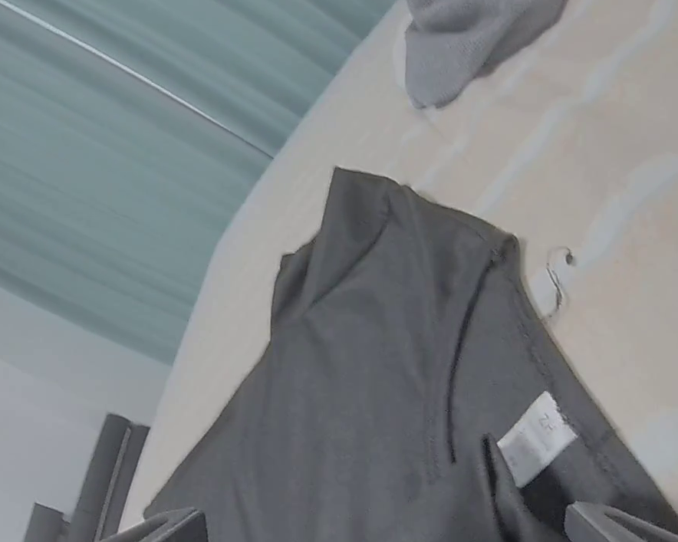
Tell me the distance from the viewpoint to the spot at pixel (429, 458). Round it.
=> 15 centimeters
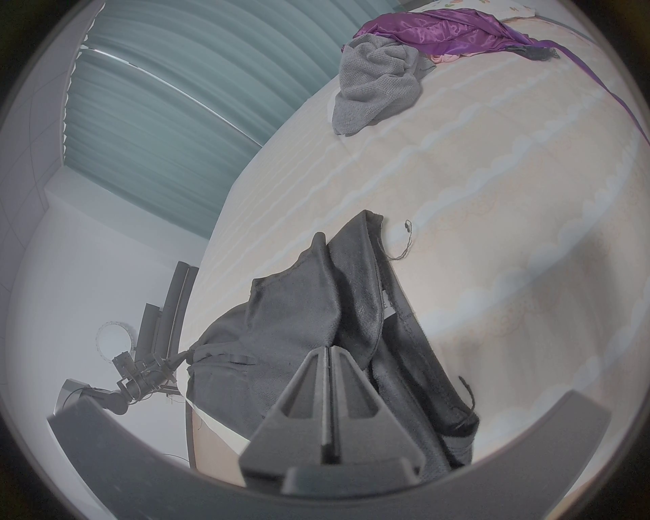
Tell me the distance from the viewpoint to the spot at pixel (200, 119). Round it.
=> 98 centimeters
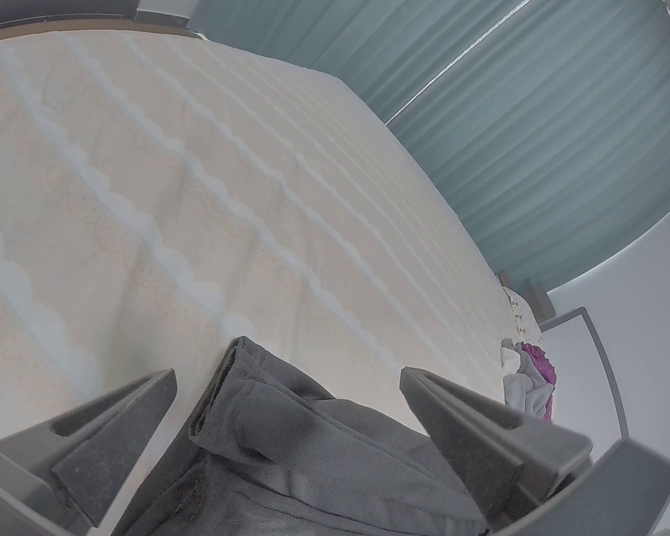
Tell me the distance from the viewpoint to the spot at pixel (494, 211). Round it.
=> 142 centimeters
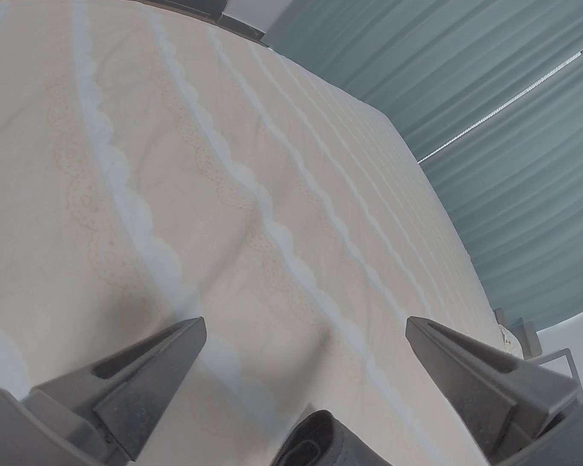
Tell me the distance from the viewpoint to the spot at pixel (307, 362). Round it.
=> 12 centimeters
